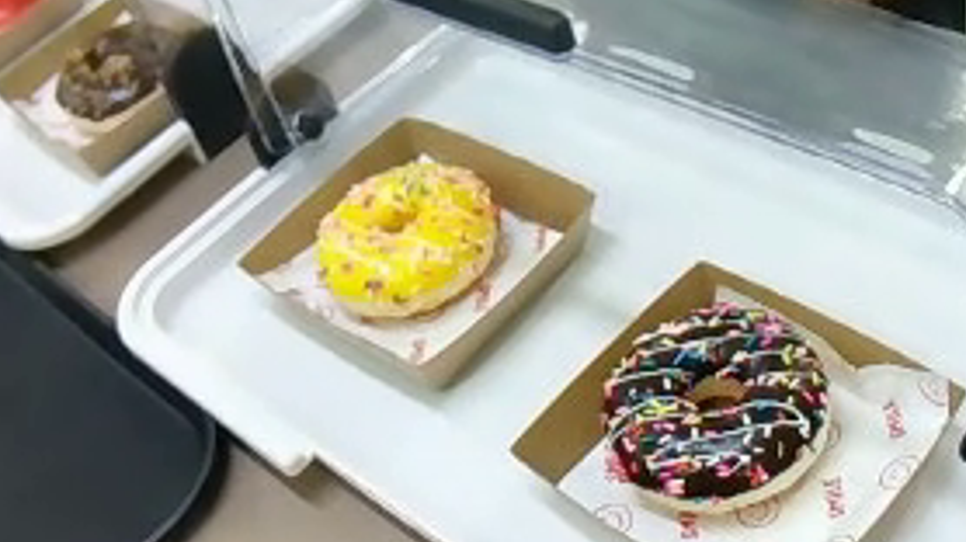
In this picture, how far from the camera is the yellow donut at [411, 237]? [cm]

61.1 cm

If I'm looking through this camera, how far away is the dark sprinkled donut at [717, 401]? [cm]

50.3 cm

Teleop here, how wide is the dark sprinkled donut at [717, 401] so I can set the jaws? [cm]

9.2 cm

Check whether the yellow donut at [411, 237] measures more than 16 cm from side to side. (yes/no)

no

